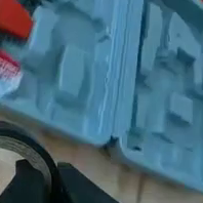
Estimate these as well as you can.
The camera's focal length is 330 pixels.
The spot at pixel [171, 90] sits 34 centimetres from the camera.
Measured from the camera, the spot at pixel [133, 38] is 31 centimetres away.
Relative to the camera, the spot at pixel [82, 170] sits at a depth of 26 centimetres.
The distance between the lens and the spot at pixel [40, 86] is 25 centimetres.
